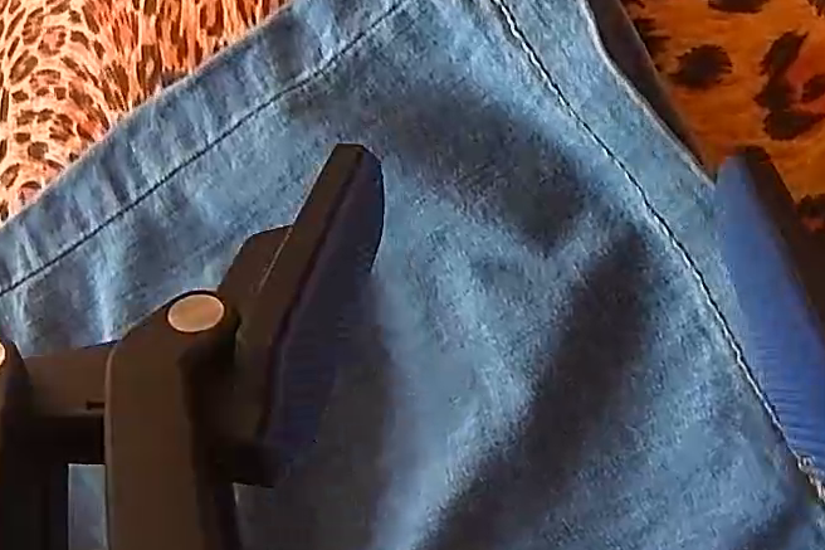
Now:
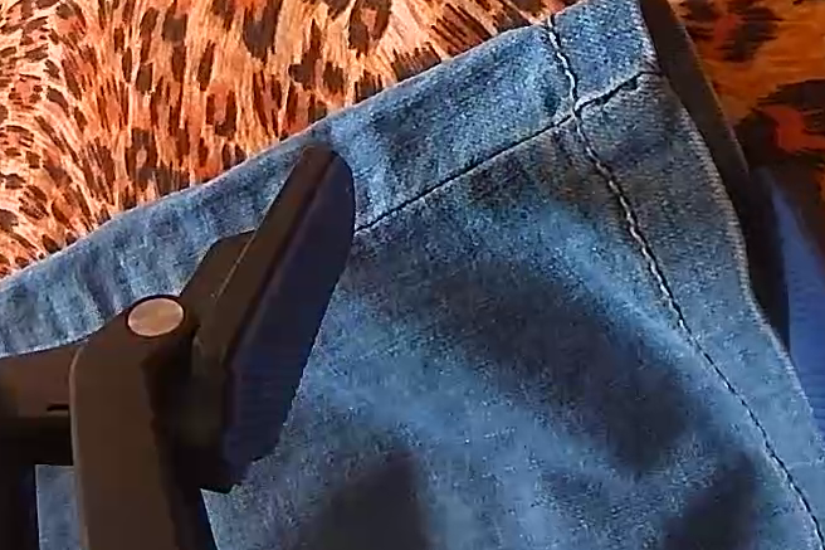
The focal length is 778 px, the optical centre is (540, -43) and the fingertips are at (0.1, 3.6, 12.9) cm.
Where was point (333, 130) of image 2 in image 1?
[294, 7]
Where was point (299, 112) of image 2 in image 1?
[271, 3]
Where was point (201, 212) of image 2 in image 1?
[195, 88]
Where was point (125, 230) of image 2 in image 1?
[134, 121]
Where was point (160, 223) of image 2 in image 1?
[163, 107]
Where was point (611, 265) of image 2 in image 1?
[503, 66]
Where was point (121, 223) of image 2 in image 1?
[131, 117]
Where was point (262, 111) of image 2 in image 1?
[243, 9]
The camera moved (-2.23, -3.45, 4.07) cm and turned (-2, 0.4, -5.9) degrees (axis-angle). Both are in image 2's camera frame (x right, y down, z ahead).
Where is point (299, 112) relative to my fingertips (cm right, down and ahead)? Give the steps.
In image 1: (271, 3)
Lens distortion: small
With the camera's turn undone = (271, 3) rotated by (2, -0.4, 5.9) degrees = (263, -52)
Shift in y = -52 - 112 = -164 px
Pixels from centre = -52 - (-43) = -9 px
Depth = (focal length · move down - pixels from centre · move ahead) / shift = (778 · (-3.45) - (-9) · 4.07) / (-164) = (-2684.1 - (-36.63)) / (-164) = -2647.47 / (-164) = 16.1 cm
Right of the camera ≈ -5.2 cm
Down from the camera ≈ 3.4 cm
From the fingertips = (right, down, depth) - fingertips = (-5.2, 3.4, 16.1) - (0.1, 3.6, 12.9) = (-5.3, -0.2, 3.2) cm
Between the fingers? no
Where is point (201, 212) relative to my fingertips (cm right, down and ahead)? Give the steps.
In image 1: (195, 88)
Lens distortion: too large to triangulate
Depth ≈ 13.9 cm
Right of the camera ≈ -6.8 cm
Down from the camera ≈ 5.1 cm
From the fingertips = (right, down, depth) - fingertips = (-6.8, 5.1, 13.9) - (0.1, 3.6, 12.9) = (-6.9, 1.5, 1.0) cm
Between the fingers? no
